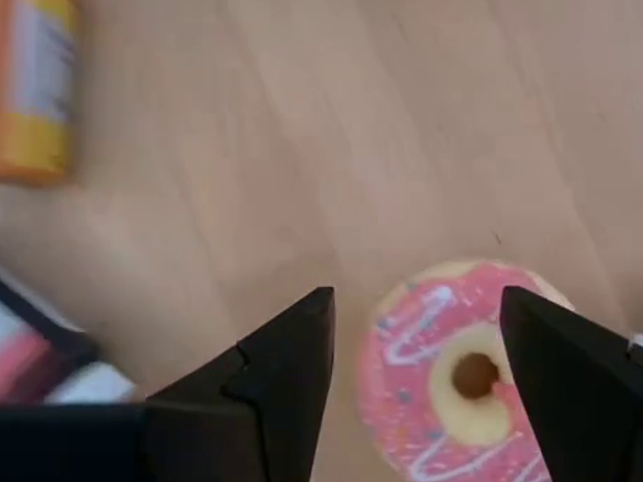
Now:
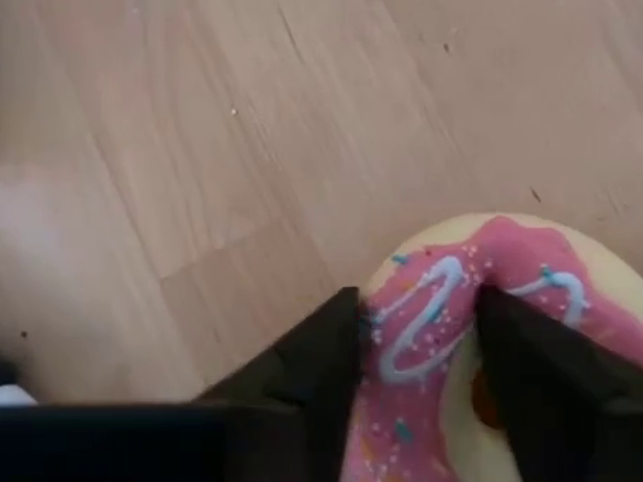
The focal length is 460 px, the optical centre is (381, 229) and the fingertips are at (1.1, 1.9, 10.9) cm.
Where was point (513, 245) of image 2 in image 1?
[494, 281]
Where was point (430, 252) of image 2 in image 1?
[432, 282]
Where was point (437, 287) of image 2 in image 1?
[432, 305]
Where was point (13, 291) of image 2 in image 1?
[99, 289]
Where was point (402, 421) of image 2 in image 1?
[404, 390]
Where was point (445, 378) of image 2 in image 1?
[433, 363]
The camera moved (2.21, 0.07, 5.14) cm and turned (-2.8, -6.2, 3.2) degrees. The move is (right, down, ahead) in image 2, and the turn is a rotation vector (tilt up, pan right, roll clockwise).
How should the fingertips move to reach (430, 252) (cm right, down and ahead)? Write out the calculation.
Match in image 1: (432, 282)
Lens distortion: small
Corrected for the turn = (432, 282) rotated by (2.8, 6.2, -3.2) degrees = (485, 256)
Disparity in x = 485 - 430 = 55 px
Pixels from centre = 485 - 381 = 104 px
Depth = (focal length * move right - pixels from centre * move ahead) / disparity = (460 * 2.21 - 104 * 5.14) / 55 = (1016.6 - 534.56) / 55 = 482.04 / 55 = 8.8 cm
Right of the camera = (x - centre x) * depth / focal length = (430 - 381) * 8.8 / 460 = 0.9 cm
Down from the camera = (y - centre y) * depth / focal length = (252 - 229) * 8.8 / 460 = 0.4 cm
Offset = (right, down, depth) - fingertips = (0.9, 0.4, 8.8) - (1.1, 1.9, 10.9) = (-0.2, -1.5, -2.1) cm
Would the fingertips close on that exact spot? no
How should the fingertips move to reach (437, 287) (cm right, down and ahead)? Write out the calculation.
Match in image 1: (432, 305)
Lens distortion: small
Corrected for the turn = (432, 305) rotated by (2.8, 6.2, -3.2) degrees = (486, 279)
Disparity in x = 486 - 437 = 49 px
Pixels from centre = 486 - 381 = 105 px
Depth = (focal length * move right - pixels from centre * move ahead) / disparity = (460 * 2.21 - 105 * 5.14) / 49 = (1016.6 - 539.7) / 49 = 476.9 / 49 = 9.7 cm
Right of the camera = (x - centre x) * depth / focal length = (437 - 381) * 9.7 / 460 = 1.2 cm
Down from the camera = (y - centre y) * depth / focal length = (287 - 229) * 9.7 / 460 = 1.2 cm
Offset = (right, down, depth) - fingertips = (1.2, 1.2, 9.7) - (1.1, 1.9, 10.9) = (0.1, -0.7, -1.2) cm
Would the fingertips close on that exact spot? yes
